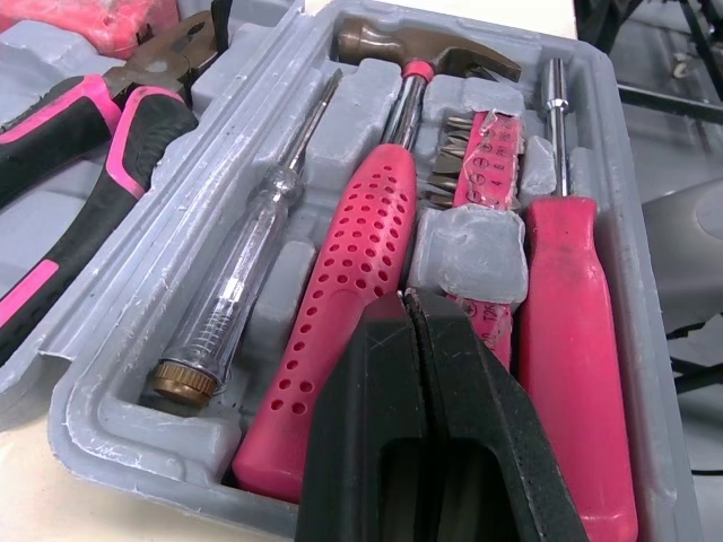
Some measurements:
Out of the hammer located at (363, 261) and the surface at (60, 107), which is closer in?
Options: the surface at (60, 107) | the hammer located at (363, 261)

the hammer located at (363, 261)

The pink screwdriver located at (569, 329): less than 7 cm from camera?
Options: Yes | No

No

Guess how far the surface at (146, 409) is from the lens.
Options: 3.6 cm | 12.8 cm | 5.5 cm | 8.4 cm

8.4 cm

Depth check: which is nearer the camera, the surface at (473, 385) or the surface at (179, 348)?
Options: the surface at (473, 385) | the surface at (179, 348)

the surface at (473, 385)

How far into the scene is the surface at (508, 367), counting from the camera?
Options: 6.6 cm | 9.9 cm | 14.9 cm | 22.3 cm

9.9 cm

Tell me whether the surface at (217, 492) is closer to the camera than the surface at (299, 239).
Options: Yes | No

Yes

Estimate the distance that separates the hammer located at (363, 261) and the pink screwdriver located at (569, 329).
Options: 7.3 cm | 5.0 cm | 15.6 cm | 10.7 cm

5.0 cm

